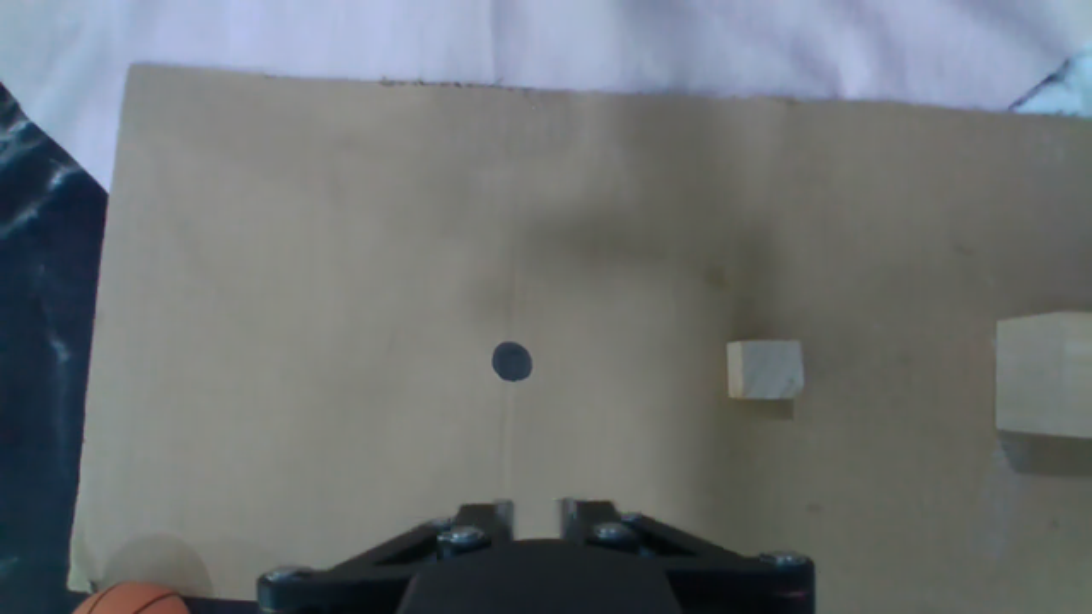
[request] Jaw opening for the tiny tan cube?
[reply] 38 mm.
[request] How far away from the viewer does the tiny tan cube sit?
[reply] 395 mm.
